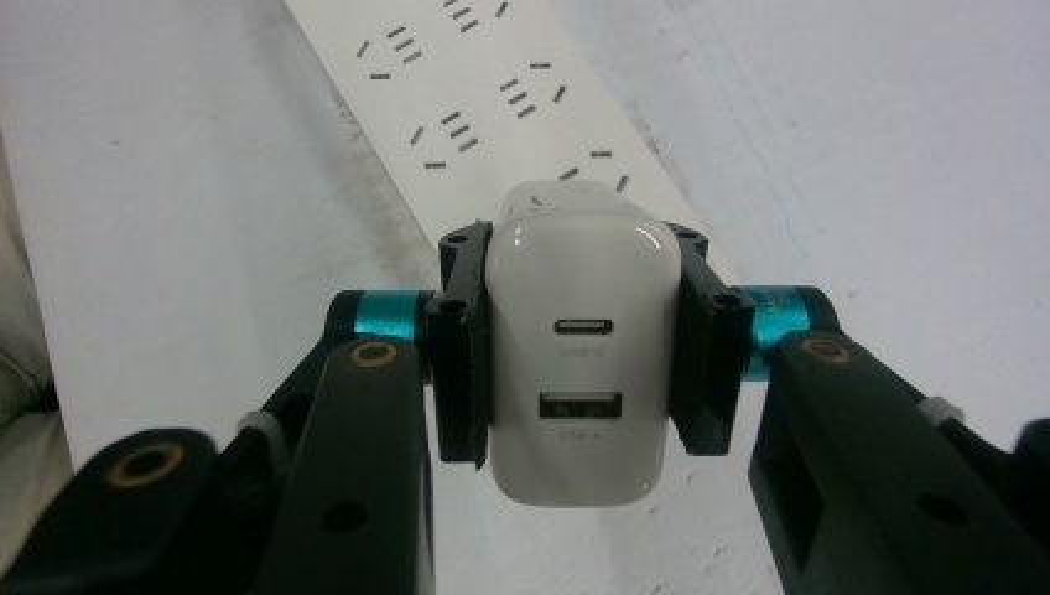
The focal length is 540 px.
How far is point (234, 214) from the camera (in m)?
0.23
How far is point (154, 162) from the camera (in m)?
0.23
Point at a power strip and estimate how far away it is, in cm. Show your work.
Location: (484, 105)
Edge pixels: (397, 184), (581, 55)
Apparent span = sqrt((581 - 397)^2 + (184 - 55)^2) = 225 px
Actual span: about 8.5 cm
Distance = focal length * actual span / apparent span = 540 * 8.5 / 225 = 20.4 cm
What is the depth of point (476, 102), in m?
0.20
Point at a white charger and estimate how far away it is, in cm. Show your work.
Location: (585, 259)
Edge pixels: (494, 343), (672, 343)
Apparent span = 672 - 494 = 178 px
Actual span: about 3.1 cm
Distance = focal length * actual span / apparent span = 540 * 3.1 / 178 = 9.4 cm
